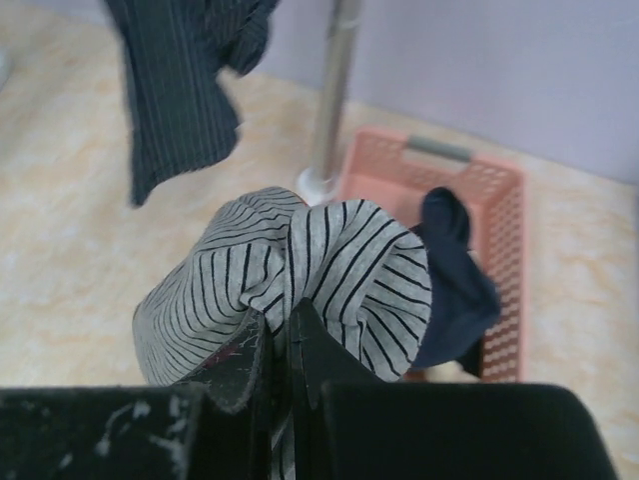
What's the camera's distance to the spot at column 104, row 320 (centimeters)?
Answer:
Somewhere near 46.0 centimeters.
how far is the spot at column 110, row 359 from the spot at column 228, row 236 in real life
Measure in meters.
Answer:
I get 0.359 meters.
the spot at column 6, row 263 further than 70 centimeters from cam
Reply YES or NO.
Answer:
NO.
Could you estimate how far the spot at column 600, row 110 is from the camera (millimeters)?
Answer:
558 millimeters, roughly.
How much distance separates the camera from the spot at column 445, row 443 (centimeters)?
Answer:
About 3.2 centimeters.
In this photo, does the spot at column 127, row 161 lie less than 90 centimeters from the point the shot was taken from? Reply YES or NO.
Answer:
YES.
